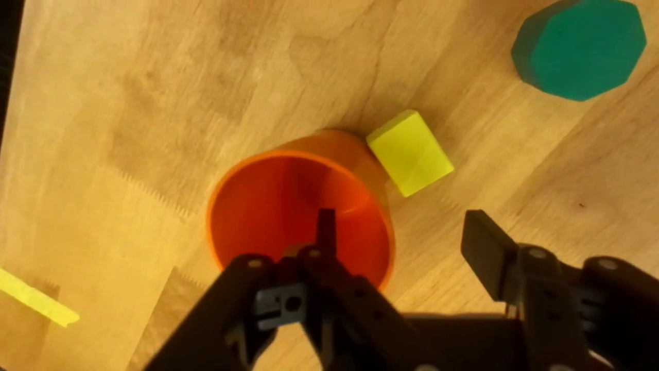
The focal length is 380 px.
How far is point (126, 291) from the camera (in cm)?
30.2
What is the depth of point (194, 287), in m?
0.28
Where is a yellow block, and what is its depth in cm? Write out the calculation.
Position in the image: (411, 153)
Edges: (385, 168), (434, 137)
Apparent size = sqrt((434 - 385)^2 + (168 - 137)^2) = 58 px
True size ≈ 2.8 cm
Depth = focal length * true size / apparent size = 380 * 2.8 / 58 = 18.3 cm
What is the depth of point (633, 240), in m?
0.21
